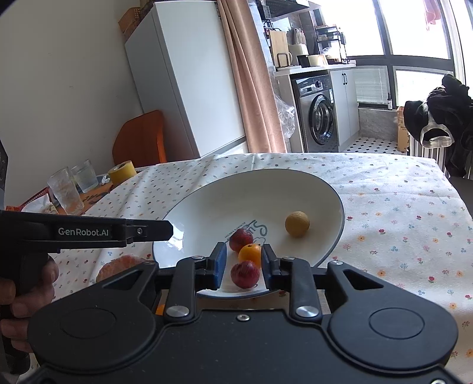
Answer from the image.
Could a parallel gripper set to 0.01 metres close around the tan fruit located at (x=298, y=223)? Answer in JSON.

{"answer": false}

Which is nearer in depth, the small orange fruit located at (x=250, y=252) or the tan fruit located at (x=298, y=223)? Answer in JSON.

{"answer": "small orange fruit"}

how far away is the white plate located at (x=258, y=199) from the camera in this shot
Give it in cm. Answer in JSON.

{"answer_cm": 29.6}

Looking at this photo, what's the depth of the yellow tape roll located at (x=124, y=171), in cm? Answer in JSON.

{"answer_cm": 54.6}

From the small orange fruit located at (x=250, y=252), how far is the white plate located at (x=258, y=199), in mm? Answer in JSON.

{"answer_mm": 131}

